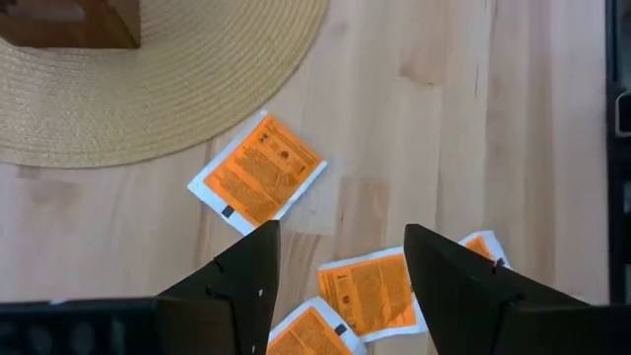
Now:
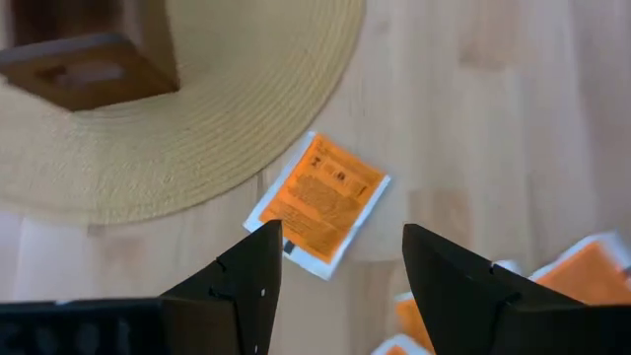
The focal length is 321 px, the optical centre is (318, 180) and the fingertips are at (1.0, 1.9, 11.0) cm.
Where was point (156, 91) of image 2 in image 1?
[115, 44]
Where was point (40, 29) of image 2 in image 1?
out of view
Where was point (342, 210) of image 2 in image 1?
[281, 185]
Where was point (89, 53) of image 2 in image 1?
out of view
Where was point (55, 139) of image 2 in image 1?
out of view
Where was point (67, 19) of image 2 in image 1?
out of view
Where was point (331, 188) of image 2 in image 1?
[274, 164]
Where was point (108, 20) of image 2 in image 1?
out of view
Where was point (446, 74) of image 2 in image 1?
[387, 81]
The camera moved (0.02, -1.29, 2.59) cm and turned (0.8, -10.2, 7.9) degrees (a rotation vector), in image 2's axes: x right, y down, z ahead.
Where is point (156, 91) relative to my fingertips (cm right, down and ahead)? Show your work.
Same point in image 1: (115, 44)
Lens distortion: small
Corrected for the turn = (115, 44) rotated by (-0.8, 10.2, -7.9) degrees = (174, 84)
Disparity in x = 174 - 156 = 18 px
Pixels from centre = 174 - 318 = -144 px
Depth = (focal length * move right - pixels from centre * move ahead) / disparity = (321 * 0.02 - (-144) * 2.59) / 18 = (6.42 - (-372.96)) / 18 = 379.38 / 18 = 21.1 cm
Right of the camera ~ -10.8 cm
Down from the camera ~ -5.9 cm
From the fingertips = (right, down, depth) - fingertips = (-10.8, -5.9, 21.1) - (1.0, 1.9, 11.0) = (-11.8, -7.8, 10.1) cm
Between the fingers? no
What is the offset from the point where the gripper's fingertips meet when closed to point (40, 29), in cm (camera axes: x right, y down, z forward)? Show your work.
Same point in image 1: out of view, so can't triangulate
Depth by eye ~ 20.4 cm
Right of the camera ~ -17.9 cm
Down from the camera ~ -9.7 cm
From the fingertips = (right, down, depth) - fingertips = (-17.9, -9.7, 20.4) - (1.0, 1.9, 11.0) = (-18.9, -11.6, 9.4) cm
Between the fingers? no
